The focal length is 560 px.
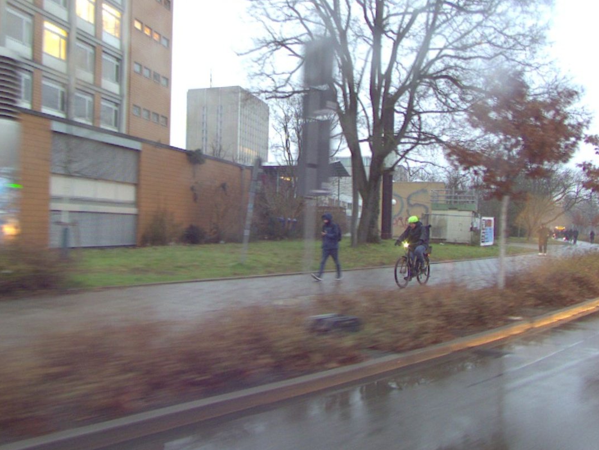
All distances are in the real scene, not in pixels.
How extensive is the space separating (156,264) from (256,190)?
3297mm

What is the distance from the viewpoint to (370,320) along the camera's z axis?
802 cm

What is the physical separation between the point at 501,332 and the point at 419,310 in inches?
55.9

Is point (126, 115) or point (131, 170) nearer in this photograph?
point (131, 170)

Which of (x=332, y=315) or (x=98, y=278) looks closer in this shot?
(x=332, y=315)

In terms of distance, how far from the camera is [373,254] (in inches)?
852

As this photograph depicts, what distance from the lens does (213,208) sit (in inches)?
1196

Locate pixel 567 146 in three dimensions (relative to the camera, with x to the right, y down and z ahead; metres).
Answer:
(5.04, -1.44, 11.47)

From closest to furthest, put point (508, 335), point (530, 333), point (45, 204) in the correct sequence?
1. point (508, 335)
2. point (530, 333)
3. point (45, 204)

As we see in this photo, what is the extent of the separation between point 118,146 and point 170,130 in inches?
1190

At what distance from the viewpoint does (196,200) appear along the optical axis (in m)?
30.3

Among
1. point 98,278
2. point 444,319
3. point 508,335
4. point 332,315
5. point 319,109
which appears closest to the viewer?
point 319,109

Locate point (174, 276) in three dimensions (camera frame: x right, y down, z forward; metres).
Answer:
(-2.83, 1.12, 12.34)

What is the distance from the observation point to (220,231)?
30083 millimetres

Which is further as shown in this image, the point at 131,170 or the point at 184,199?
the point at 184,199

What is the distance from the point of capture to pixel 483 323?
9.35 metres

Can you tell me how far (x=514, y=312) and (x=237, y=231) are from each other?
21.6m

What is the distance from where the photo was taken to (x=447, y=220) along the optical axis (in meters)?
37.7

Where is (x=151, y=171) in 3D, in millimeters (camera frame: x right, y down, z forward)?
(-7101, -2479, 26098)

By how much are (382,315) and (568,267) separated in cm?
854

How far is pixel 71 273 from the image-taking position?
37.5ft

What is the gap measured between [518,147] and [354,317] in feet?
19.8

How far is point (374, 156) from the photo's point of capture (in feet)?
72.5
